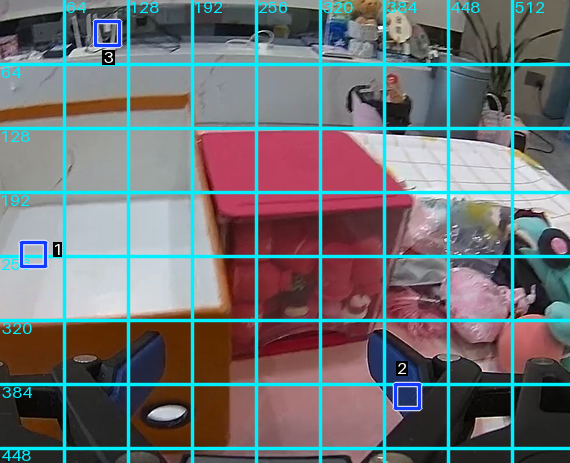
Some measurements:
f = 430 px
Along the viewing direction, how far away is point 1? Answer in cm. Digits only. 34.7
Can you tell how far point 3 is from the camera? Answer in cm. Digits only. 159.5
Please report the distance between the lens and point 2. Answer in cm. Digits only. 11.0
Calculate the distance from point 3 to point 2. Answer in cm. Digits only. 190.5
